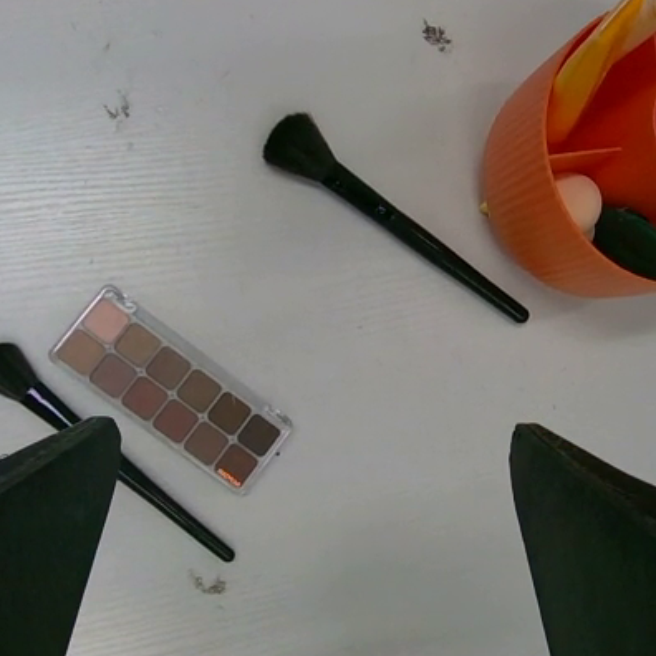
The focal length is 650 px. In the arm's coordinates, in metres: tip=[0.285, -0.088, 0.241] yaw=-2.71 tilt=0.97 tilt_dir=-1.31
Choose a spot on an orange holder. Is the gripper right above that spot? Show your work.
Orange holder: at (540, 151)
Where the gripper would land: (230, 416)
Offset right in the picture ~ 0.137 m
Offset up in the picture ~ 0.130 m
Picture right, in the arm's axes = (cos(yaw), sin(yaw)) = (cos(-2.71), sin(-2.71)) = (-0.908, -0.418)
Picture up, in the arm's axes = (-sin(yaw), cos(yaw)) = (0.418, -0.908)
Move = offset right * picture right + offset up * picture up = 0.137 * (-0.908, -0.418) + 0.130 * (0.418, -0.908) = (-0.070, -0.175) m
Goal = tip + move = (0.285, -0.088) + (-0.070, -0.175) = (0.215, -0.263) m
Length of the move = sqrt((-0.070)**2 + (-0.175)**2) = 0.188 m
Lined up (within 0.02 m)? 0.188 >= 0.02, so no
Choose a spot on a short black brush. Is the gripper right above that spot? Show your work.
Short black brush: at (19, 380)
Where the gripper would land: (230, 416)
Offset right in the picture ~ -0.111 m
Offset up in the picture ~ 0.018 m
Picture right, in the arm's axes = (cos(yaw), sin(yaw)) = (cos(-2.71), sin(-2.71)) = (-0.908, -0.418)
Picture up, in the arm's axes = (-sin(yaw), cos(yaw)) = (0.418, -0.908)
Move = offset right * picture right + offset up * picture up = -0.111 * (-0.908, -0.418) + 0.018 * (0.418, -0.908) = (0.108, 0.030) m
Goal = tip + move = (0.285, -0.088) + (0.108, 0.030) = (0.393, -0.058) m
Length of the move = sqrt(0.108**2 + 0.030**2) = 0.112 m
Lined up (within 0.02 m)? 0.112 >= 0.02, so no
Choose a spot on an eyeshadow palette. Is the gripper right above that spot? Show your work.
Eyeshadow palette: at (173, 390)
Where the gripper would land: (230, 416)
Offset right in the picture ~ -0.032 m
Offset up in the picture ~ 0.015 m
Picture right, in the arm's axes = (cos(yaw), sin(yaw)) = (cos(-2.71), sin(-2.71)) = (-0.908, -0.418)
Picture up, in the arm's axes = (-sin(yaw), cos(yaw)) = (0.418, -0.908)
Move = offset right * picture right + offset up * picture up = -0.032 * (-0.908, -0.418) + 0.015 * (0.418, -0.908) = (0.035, 0.000) m
Goal = tip + move = (0.285, -0.088) + (0.035, 0.000) = (0.320, -0.088) m
Length of the move = sqrt(0.035**2 + 0.000**2) = 0.035 m
Lined up (within 0.02 m)? 0.035 >= 0.02, so no
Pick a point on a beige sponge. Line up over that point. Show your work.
Beige sponge: at (577, 201)
Where the gripper would land: (230, 416)
Offset right in the picture ~ 0.166 m
Offset up in the picture ~ 0.112 m
Picture right, in the arm's axes = (cos(yaw), sin(yaw)) = (cos(-2.71), sin(-2.71)) = (-0.908, -0.418)
Picture up, in the arm's axes = (-sin(yaw), cos(yaw)) = (0.418, -0.908)
Move = offset right * picture right + offset up * picture up = 0.166 * (-0.908, -0.418) + 0.112 * (0.418, -0.908) = (-0.104, -0.171) m
Goal = tip + move = (0.285, -0.088) + (-0.104, -0.171) = (0.181, -0.259) m
Length of the move = sqrt((-0.104)**2 + (-0.171)**2) = 0.200 m
Lined up already (within 0.02 m)? 0.200 >= 0.02, so no
